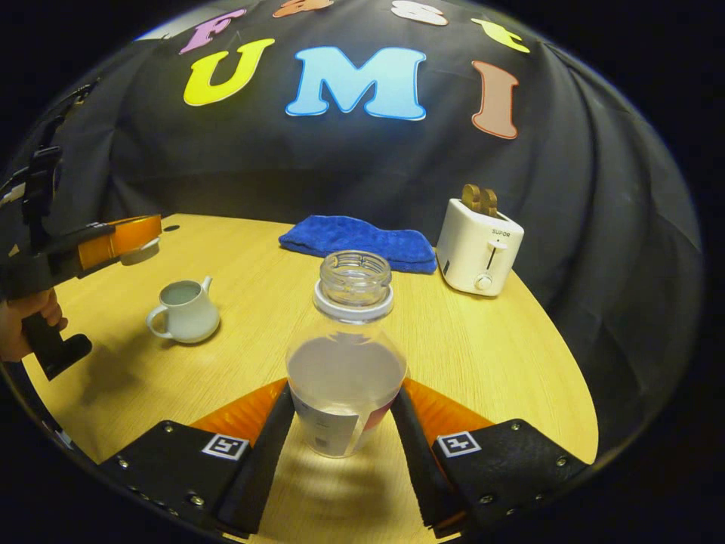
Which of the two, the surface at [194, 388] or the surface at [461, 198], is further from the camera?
the surface at [461, 198]
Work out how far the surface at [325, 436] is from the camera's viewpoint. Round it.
12cm
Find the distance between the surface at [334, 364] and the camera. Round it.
10cm
